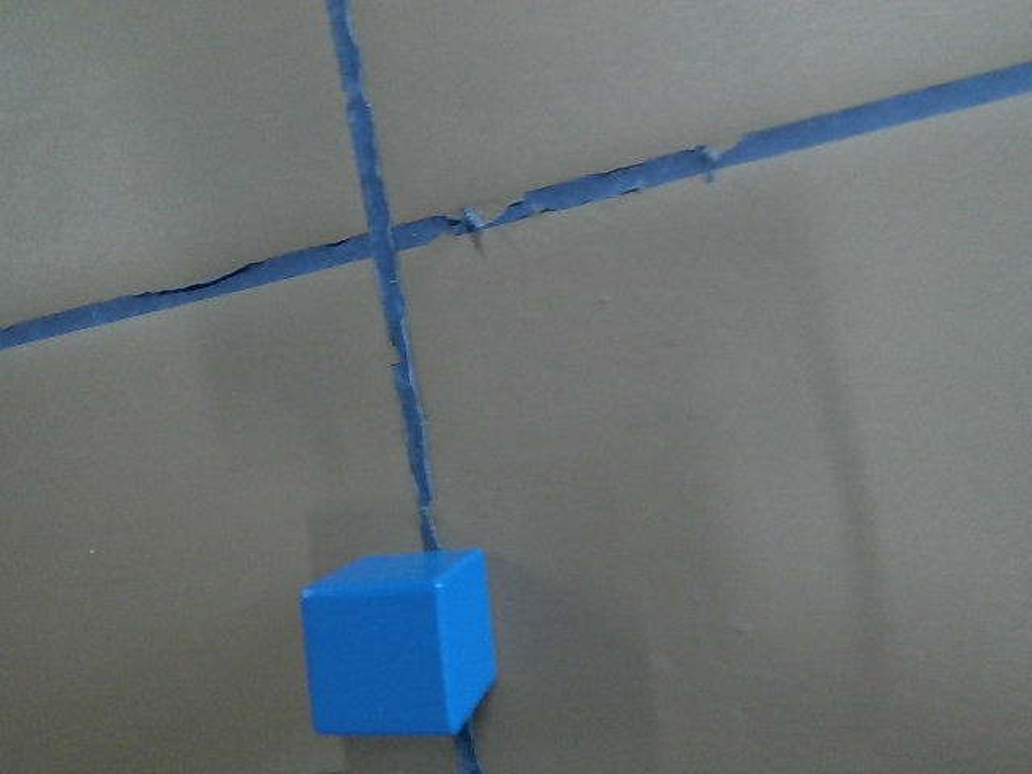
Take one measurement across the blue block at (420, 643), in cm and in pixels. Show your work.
Physical span ≈ 6.7 cm
Endpoints: (307, 653), (492, 638)
Span in pixels = √((492 − 307)² + (653 − 638)²) = 186 px
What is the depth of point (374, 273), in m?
0.294
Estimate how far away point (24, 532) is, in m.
0.330
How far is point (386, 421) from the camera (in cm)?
29.3
